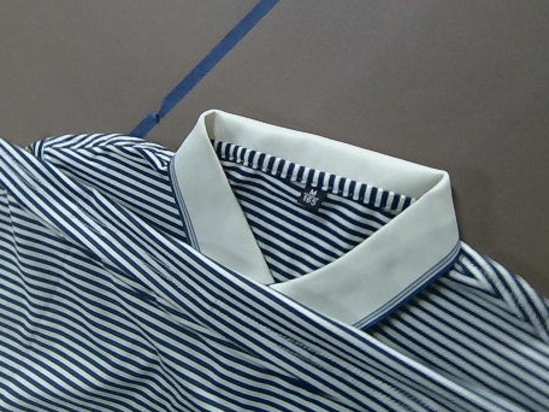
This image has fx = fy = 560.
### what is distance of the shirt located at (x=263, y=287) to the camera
The shirt located at (x=263, y=287) sits about 33 cm away.

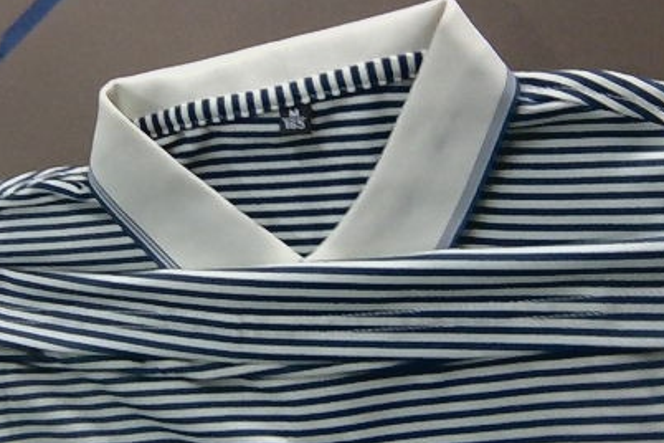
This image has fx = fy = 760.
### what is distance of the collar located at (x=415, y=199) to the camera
The collar located at (x=415, y=199) sits about 31 cm away.

